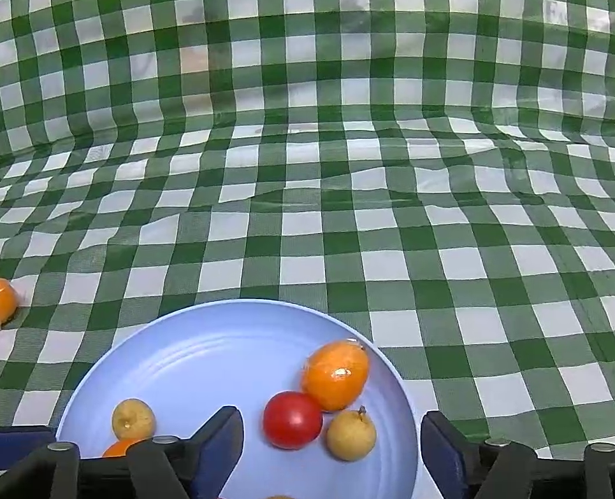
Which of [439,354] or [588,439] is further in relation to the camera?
[439,354]

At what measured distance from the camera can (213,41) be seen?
50.8 cm

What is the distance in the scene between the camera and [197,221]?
40.9 centimetres

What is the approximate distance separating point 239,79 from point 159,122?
0.359 ft

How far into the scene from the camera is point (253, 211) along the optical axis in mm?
418

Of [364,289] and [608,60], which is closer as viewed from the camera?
[364,289]

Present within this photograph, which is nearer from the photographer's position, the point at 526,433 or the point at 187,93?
the point at 526,433

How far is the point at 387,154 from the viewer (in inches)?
18.62

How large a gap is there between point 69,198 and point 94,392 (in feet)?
0.921

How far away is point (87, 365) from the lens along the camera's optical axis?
11.97 inches

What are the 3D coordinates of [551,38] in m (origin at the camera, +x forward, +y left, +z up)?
(0.488, -0.290, 0.268)

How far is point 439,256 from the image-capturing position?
0.362 m

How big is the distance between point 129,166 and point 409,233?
1.018 ft

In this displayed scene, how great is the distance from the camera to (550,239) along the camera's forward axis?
1.219ft

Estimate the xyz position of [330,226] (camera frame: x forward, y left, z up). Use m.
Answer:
(0.397, -0.019, 0.019)

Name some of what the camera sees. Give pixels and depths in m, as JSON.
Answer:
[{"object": "plate", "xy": [183, 365], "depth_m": 0.288}, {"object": "tomato", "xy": [292, 418], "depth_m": 0.236}]

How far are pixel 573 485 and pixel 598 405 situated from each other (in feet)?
0.744

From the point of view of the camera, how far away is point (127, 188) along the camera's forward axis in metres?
0.466
